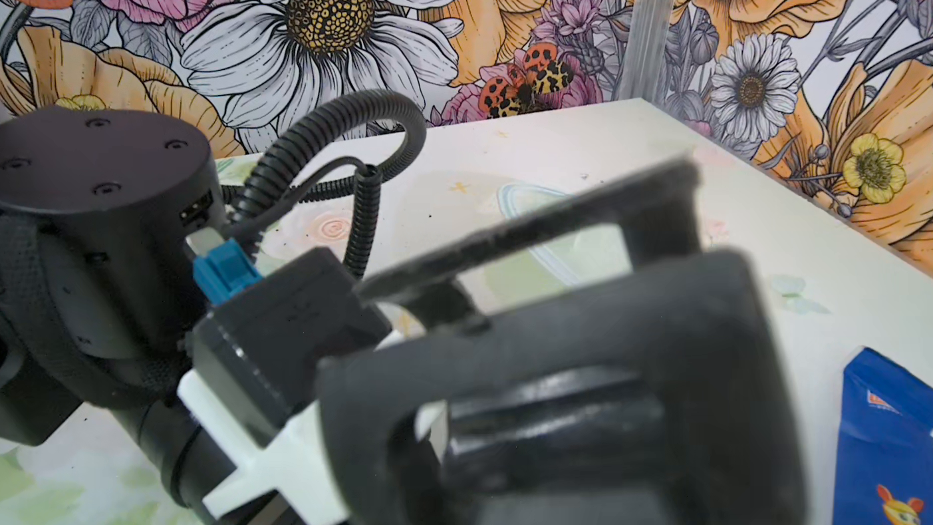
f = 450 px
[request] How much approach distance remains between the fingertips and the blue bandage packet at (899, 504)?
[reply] 74mm
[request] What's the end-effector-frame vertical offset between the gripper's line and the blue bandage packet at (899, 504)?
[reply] down 105mm
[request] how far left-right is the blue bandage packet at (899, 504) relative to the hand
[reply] right 182mm
